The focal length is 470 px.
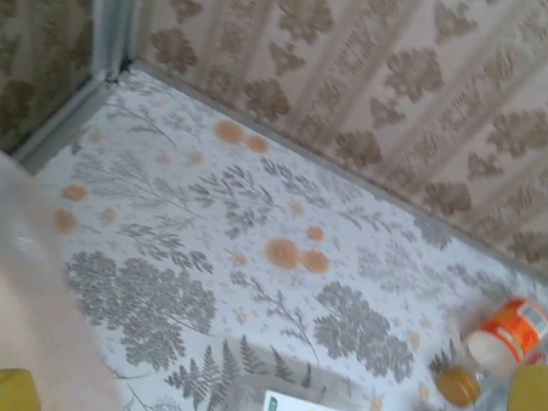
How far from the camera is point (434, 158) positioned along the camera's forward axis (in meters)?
0.619

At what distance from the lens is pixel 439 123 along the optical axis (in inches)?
22.86

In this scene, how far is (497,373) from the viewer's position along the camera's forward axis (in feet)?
1.673

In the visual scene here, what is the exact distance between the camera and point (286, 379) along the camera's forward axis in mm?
465

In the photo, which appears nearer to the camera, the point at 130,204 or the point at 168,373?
the point at 168,373

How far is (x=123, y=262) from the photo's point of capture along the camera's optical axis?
1.561 feet

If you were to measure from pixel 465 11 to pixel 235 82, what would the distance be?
0.295 metres

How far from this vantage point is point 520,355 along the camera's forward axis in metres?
0.505

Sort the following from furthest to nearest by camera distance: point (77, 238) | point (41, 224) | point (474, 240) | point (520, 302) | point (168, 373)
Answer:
point (474, 240) → point (520, 302) → point (77, 238) → point (168, 373) → point (41, 224)

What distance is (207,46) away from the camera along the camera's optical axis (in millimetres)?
617

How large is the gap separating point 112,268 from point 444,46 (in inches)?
16.46

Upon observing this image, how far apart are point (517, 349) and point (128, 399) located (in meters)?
0.400

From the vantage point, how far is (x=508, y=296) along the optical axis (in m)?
0.626

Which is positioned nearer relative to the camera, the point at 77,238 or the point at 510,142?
the point at 77,238

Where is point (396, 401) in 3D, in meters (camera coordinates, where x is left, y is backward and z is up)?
(-0.128, -0.490, -0.205)

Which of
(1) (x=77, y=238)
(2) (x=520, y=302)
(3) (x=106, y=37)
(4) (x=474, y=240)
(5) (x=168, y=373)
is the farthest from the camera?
(4) (x=474, y=240)

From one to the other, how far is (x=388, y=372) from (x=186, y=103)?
16.15 inches

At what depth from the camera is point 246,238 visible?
0.539m

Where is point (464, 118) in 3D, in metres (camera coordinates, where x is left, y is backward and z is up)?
(-0.225, -0.565, 0.102)

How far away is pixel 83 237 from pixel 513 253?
582 mm

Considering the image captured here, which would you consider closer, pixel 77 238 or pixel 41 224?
pixel 41 224

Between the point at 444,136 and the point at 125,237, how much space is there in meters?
0.398

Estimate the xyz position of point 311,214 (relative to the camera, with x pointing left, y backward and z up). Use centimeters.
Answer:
(-4.6, -59.0, -1.2)
